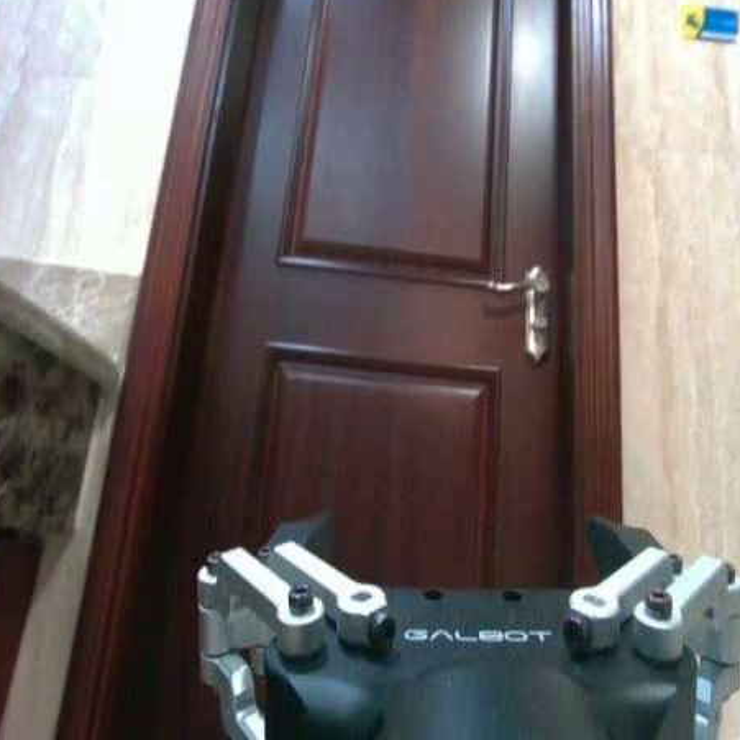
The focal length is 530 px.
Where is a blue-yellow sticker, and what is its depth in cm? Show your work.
Location: (706, 22)
Edge pixels: (683, 21), (737, 25)
Size in the image = √((737 − 683)² + (25 − 21)²) = 54 px
Real size ≈ 11.6 cm
Distance = focal length × real size / size in the image = 530 × 11.6 / 54 = 113.9 cm
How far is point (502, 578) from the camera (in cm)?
93.1
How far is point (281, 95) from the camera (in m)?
1.13
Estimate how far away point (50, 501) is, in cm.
73.3
